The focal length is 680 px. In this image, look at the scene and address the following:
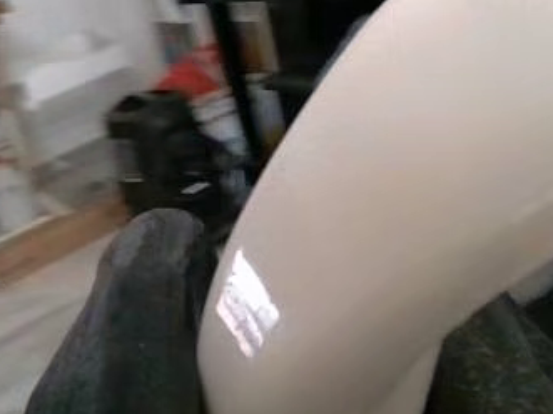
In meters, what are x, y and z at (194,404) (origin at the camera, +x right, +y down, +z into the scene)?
(-0.008, 0.020, 0.065)

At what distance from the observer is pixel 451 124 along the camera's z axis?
0.255 feet

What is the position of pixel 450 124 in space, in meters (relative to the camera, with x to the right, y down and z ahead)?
(0.019, -0.009, 0.078)

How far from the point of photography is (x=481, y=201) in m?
0.077

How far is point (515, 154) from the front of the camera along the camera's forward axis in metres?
0.075

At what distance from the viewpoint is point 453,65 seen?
79 mm

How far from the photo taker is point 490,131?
7.5 centimetres

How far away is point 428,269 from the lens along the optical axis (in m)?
0.081

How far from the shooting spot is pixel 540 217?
7.8cm

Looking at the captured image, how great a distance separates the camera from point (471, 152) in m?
0.077

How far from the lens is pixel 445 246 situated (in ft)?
0.263

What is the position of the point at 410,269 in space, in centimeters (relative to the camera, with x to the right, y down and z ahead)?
(1.5, 0.7, 8.2)
